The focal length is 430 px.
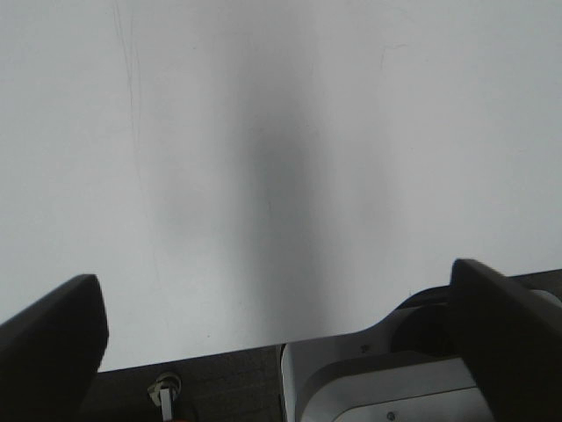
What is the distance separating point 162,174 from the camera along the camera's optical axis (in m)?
0.28

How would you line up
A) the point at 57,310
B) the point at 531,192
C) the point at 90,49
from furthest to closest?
the point at 531,192, the point at 90,49, the point at 57,310

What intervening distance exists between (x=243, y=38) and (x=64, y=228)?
16.8cm

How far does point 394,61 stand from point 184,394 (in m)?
1.08

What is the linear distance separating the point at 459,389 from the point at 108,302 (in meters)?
0.41

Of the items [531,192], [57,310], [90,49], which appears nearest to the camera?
[57,310]

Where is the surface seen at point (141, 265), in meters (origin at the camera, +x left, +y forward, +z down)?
(0.090, 0.285, 0.048)

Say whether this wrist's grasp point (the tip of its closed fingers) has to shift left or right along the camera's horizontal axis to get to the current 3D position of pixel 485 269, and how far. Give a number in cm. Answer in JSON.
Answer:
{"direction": "right", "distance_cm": 5.2}

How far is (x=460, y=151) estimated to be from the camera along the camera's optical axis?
0.30 metres

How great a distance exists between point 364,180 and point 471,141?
3.13 inches

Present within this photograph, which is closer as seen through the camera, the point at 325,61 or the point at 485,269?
the point at 485,269

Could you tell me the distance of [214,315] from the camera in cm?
29.0

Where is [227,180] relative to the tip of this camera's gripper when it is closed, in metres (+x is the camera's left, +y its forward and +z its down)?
(0.034, 0.167, -0.039)

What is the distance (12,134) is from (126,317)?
5.37 inches

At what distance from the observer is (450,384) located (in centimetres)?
50.5

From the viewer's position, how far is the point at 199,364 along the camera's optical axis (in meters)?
1.12

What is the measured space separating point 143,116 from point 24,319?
20.5 centimetres

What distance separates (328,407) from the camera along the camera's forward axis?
0.49 meters

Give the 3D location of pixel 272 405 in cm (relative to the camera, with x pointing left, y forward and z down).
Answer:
(1.8, 116.1, 56.8)

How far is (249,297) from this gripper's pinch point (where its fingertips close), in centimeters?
17.7

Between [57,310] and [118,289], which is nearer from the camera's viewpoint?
[57,310]

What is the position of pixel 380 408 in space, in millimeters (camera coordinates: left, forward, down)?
(-114, 490, 242)

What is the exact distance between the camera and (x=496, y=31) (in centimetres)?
29.9

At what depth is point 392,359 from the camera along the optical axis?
0.53 metres

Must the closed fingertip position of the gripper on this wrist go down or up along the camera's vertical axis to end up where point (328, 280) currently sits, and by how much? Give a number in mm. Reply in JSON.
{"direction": "down", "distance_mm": 29}

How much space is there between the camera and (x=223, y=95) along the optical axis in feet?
0.94

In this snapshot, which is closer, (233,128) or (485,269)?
(485,269)
